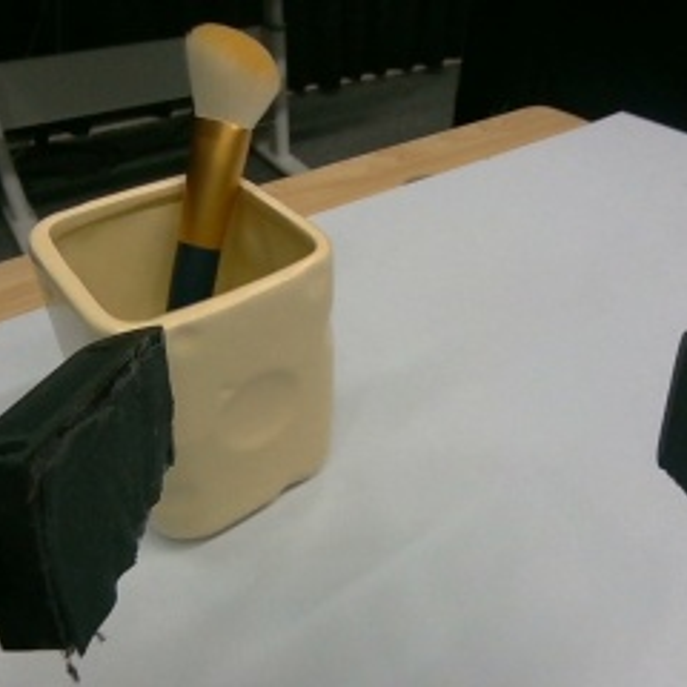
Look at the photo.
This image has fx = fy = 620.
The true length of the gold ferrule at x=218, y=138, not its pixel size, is 4.4 centimetres.
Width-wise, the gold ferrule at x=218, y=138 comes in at 1.8 centimetres.
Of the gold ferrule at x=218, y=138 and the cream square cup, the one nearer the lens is the cream square cup.
